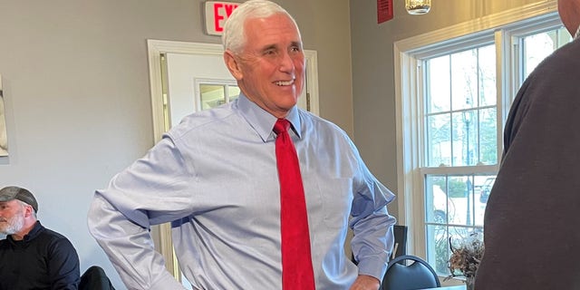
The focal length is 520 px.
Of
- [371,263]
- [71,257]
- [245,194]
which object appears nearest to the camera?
[245,194]

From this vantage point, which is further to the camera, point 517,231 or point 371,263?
point 371,263

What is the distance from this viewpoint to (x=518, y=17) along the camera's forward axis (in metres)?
2.62

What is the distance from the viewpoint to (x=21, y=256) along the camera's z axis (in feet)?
8.89

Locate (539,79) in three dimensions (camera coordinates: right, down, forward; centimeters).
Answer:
(30, -8, 63)

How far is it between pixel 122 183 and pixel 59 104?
6.52ft

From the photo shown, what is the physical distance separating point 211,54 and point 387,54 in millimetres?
1145

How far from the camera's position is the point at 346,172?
133 cm

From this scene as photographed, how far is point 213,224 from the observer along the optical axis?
1.18 metres

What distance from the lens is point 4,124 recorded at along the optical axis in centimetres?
274

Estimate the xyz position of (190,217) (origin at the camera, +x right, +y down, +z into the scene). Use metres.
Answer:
(-0.23, 0.17, 1.20)

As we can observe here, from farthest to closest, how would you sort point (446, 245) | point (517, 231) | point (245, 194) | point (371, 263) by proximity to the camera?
1. point (446, 245)
2. point (371, 263)
3. point (245, 194)
4. point (517, 231)

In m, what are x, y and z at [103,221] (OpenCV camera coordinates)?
(-0.40, 0.16, 1.12)

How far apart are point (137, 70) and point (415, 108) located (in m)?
1.74

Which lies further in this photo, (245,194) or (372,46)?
(372,46)

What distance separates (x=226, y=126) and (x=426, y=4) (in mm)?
1777

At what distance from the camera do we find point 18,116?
2801 millimetres

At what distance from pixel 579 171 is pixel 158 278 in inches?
33.8

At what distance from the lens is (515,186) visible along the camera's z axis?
2.07 ft

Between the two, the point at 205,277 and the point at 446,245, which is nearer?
the point at 205,277

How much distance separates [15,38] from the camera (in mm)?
2783

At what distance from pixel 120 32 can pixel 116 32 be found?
26 mm

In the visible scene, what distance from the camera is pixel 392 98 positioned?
11.3ft
